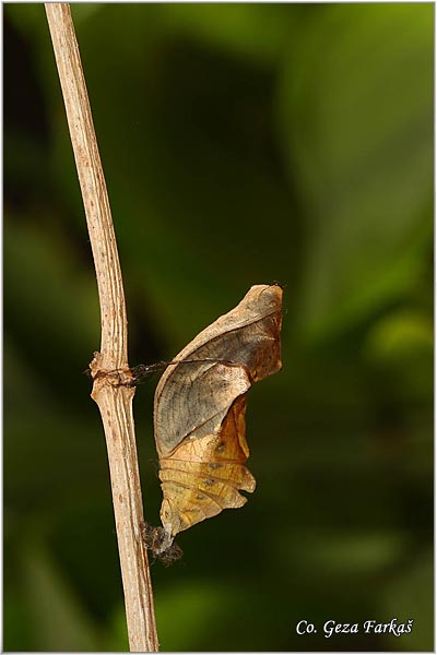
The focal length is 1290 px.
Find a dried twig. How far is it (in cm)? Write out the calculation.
Position in the image: (111, 335)
Edges: (63, 3), (146, 650)
Size in pixels = sqrt((146 - 63)^2 + (650 - 3)^2) = 652 px
True size: about 8.0 cm
Depth = focal length * true size / size in pixels = 1290 * 8.0 / 652 = 15.8 cm
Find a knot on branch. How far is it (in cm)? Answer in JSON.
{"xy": [109, 373], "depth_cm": 15.9}
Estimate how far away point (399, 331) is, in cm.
22.8
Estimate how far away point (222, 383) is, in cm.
17.1
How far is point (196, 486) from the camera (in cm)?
17.4
